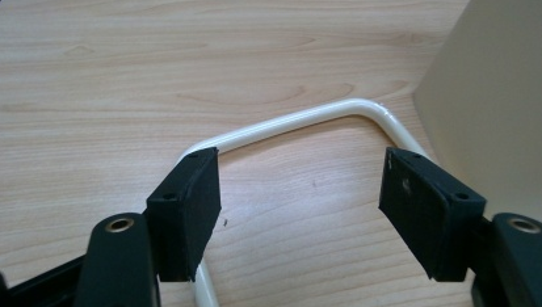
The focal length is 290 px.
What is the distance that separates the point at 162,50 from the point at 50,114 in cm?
9.5

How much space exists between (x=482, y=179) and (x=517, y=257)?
0.15 metres

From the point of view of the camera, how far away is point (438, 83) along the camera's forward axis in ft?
0.67

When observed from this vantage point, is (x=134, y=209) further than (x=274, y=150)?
No

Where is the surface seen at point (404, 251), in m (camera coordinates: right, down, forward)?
(0.079, 0.058, 0.167)

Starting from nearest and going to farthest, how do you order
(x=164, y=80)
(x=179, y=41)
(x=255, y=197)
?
(x=255, y=197)
(x=164, y=80)
(x=179, y=41)

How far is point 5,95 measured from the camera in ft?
0.66

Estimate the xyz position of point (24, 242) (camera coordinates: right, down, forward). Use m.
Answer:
(-0.132, 0.048, 0.153)

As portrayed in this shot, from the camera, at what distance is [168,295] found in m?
0.14

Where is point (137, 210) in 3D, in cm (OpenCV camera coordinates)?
(-7.8, 3.3, 16.7)

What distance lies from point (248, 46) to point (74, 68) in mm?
139

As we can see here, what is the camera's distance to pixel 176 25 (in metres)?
0.26

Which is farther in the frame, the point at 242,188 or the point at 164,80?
the point at 164,80

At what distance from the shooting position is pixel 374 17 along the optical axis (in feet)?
0.95

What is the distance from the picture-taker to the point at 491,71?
0.523ft

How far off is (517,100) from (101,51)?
28.6cm

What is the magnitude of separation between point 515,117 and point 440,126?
0.187 ft

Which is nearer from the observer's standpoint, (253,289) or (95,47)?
(253,289)

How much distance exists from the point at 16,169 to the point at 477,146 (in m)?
0.28

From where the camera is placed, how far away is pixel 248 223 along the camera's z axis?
0.17m

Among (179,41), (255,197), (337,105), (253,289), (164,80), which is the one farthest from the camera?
(179,41)

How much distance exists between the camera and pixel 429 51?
0.27m

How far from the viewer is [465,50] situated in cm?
17.8
